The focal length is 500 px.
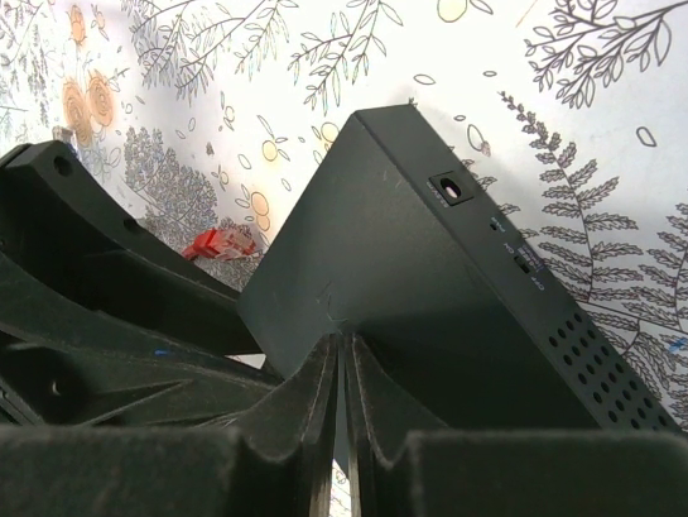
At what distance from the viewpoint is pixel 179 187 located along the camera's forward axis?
0.806 ft

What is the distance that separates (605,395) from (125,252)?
0.527 feet

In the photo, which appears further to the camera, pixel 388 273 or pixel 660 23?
pixel 388 273

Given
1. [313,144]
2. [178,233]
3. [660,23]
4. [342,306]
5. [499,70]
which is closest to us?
[660,23]

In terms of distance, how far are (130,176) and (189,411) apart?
0.158m

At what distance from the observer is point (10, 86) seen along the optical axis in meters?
0.378

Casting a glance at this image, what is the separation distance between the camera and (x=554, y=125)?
0.117 m

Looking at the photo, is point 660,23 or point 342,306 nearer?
point 660,23

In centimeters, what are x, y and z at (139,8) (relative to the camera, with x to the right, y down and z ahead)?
(-9.1, -11.2, 22.5)

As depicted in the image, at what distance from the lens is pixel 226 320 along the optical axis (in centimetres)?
19.8

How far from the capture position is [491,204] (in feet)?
0.431

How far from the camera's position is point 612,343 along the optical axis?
12.2 cm

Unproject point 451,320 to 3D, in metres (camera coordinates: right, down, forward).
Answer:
(0.027, 0.015, 0.122)

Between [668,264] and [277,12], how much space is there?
139mm

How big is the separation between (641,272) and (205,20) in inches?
6.92

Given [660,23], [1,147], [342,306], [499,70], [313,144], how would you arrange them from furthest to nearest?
[1,147] > [313,144] > [342,306] > [499,70] > [660,23]

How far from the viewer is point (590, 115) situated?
11.1cm

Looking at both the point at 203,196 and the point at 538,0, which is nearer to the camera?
the point at 538,0

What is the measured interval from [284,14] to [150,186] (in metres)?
0.137

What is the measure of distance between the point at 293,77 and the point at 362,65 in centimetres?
3.2

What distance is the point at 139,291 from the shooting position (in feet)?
0.629

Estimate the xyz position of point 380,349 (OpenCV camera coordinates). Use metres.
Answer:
(0.011, 0.026, 0.142)

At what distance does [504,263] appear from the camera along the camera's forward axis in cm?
11.9
